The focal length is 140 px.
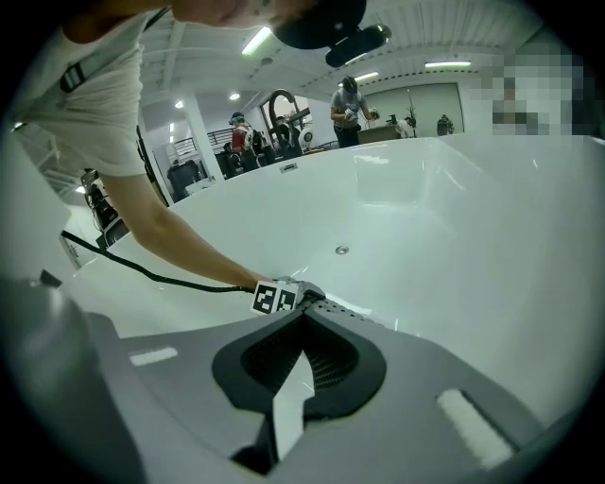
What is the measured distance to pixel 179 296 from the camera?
0.346m

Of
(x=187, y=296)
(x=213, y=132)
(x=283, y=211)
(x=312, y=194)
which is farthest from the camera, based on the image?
(x=213, y=132)

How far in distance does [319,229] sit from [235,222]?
1.483 ft

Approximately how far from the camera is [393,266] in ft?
1.694

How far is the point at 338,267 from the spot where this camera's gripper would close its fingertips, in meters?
0.537

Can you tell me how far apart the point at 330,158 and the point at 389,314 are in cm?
86.9

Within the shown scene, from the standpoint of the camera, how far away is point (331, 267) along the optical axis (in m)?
0.627

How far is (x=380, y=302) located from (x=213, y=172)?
284.5 cm

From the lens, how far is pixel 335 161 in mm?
849

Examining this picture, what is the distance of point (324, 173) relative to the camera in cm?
78.2

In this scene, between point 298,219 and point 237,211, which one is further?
point 298,219

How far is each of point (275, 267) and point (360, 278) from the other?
0.361 m

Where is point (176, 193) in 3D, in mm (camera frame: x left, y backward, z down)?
(2256, -1940, -800)

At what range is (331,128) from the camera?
4732 mm

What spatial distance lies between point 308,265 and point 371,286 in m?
0.310

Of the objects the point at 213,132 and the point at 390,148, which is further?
the point at 213,132

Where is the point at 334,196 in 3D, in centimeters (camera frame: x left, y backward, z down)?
(-18.7, -86.0, -26.7)

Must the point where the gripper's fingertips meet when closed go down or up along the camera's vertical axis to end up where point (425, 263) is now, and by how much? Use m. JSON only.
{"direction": "down", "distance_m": 0.044}

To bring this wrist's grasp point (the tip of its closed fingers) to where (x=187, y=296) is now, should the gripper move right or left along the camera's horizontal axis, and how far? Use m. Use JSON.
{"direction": "left", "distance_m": 0.371}

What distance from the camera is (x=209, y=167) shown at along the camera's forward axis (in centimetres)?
203.8

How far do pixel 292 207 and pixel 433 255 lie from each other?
0.649m

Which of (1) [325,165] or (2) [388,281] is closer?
(2) [388,281]

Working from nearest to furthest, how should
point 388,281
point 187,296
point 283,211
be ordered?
point 187,296, point 388,281, point 283,211

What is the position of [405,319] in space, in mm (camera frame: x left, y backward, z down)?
(-293, -330, 237)

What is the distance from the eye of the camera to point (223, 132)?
619.1 cm

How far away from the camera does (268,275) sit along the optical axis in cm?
59.9

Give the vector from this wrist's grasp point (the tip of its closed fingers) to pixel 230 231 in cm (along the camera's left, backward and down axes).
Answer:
(25.3, -35.8, -8.0)
